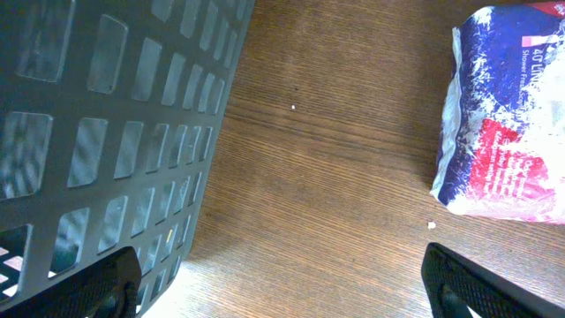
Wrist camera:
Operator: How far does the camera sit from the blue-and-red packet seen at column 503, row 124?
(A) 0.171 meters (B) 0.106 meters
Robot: A
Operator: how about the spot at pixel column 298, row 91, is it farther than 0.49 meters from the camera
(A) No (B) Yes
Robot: A
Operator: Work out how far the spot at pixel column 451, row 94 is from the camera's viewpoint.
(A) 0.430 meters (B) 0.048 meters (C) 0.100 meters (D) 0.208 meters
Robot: D
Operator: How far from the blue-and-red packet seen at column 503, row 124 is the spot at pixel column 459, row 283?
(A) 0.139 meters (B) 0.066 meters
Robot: A
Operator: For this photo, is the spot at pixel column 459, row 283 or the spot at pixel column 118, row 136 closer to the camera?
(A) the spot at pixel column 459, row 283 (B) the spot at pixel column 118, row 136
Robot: A
